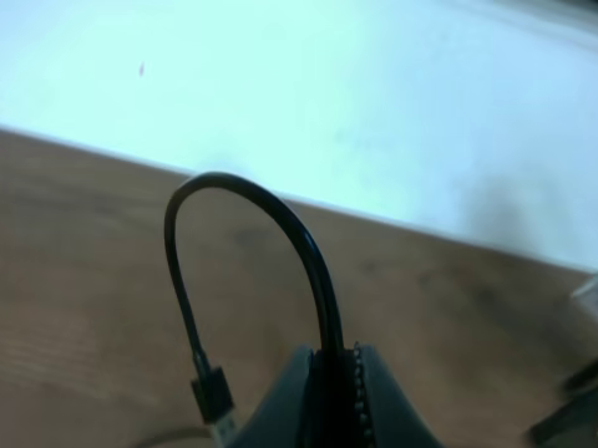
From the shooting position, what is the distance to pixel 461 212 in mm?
639

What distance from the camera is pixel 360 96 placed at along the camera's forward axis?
20.73 inches

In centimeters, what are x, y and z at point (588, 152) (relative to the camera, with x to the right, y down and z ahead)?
(40.2, -10.0, 52.3)

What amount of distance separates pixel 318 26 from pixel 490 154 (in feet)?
0.963

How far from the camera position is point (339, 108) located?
1.784 feet

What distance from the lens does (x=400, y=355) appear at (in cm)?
53.2

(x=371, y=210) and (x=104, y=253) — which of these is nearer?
(x=104, y=253)

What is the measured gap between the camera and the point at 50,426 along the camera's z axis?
0.422 meters

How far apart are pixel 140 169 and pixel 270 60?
0.291 metres

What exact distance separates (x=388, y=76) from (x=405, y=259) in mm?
286

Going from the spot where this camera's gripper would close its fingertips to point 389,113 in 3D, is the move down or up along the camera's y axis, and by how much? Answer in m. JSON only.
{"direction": "up", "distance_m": 0.182}

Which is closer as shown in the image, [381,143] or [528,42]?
[528,42]

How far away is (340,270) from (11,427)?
1.345 ft

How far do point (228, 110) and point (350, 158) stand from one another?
0.187 m

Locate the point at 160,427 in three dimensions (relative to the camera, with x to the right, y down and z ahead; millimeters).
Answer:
(-144, 213, 436)

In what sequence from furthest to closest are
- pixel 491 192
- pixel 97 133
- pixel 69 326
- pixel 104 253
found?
1. pixel 97 133
2. pixel 491 192
3. pixel 104 253
4. pixel 69 326

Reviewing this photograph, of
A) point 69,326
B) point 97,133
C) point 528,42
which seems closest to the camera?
point 528,42

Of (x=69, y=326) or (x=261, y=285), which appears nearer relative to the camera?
(x=69, y=326)

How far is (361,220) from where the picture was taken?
679 mm

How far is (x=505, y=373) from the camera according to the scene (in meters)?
0.537

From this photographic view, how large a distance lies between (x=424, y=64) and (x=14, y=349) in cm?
56.6

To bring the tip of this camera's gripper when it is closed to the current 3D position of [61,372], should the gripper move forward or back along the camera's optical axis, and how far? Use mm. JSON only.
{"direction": "forward", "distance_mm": 361}

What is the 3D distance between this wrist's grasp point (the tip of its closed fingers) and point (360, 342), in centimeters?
46.3

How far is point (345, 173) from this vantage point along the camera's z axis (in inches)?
24.44

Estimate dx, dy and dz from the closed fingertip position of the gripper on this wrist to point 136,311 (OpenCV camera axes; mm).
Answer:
(-205, 74, 419)

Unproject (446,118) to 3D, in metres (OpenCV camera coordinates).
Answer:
(0.198, -0.141, 0.526)

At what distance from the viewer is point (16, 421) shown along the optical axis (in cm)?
42.2
